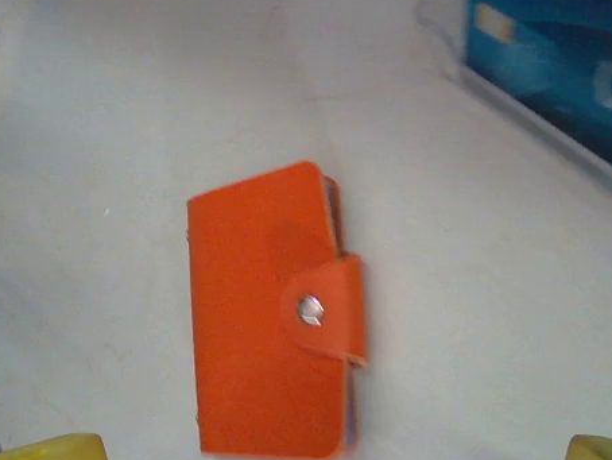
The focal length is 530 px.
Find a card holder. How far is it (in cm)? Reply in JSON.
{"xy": [278, 313], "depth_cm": 18.7}
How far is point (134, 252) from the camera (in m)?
0.259
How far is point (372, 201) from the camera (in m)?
0.189
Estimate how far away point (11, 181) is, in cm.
32.8
